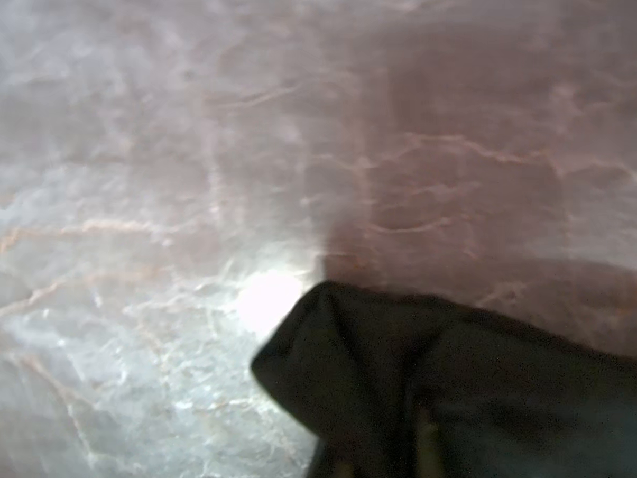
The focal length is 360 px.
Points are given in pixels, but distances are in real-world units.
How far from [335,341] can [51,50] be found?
90 mm

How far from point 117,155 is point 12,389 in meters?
0.085

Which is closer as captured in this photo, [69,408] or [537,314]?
[537,314]

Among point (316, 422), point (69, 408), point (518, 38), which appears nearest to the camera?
point (518, 38)

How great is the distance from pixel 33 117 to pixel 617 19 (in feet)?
0.432

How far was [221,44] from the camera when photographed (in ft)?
0.265

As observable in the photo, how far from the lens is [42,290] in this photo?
0.115 meters

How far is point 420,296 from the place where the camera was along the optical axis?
0.088 meters

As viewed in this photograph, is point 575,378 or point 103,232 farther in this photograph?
point 103,232

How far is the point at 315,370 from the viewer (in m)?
0.090

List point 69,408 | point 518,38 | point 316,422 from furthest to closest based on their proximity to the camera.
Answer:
point 69,408
point 316,422
point 518,38

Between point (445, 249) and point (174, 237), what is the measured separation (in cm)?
6.9

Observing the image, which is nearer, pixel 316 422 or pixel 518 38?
pixel 518 38

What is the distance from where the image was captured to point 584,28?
6.2cm

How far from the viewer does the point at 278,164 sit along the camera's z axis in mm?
86

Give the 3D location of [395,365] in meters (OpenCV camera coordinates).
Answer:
(0.020, 0.029, 0.088)

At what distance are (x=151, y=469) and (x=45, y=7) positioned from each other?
0.125 m

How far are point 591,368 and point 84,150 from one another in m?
0.134

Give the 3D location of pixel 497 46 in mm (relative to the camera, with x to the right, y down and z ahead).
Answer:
(37, -37, 67)

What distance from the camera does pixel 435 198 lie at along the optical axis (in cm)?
8.0

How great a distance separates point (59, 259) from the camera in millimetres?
110

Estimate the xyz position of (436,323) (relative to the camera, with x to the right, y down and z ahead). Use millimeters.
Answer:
(30, 20, 85)

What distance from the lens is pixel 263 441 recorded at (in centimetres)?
11.6
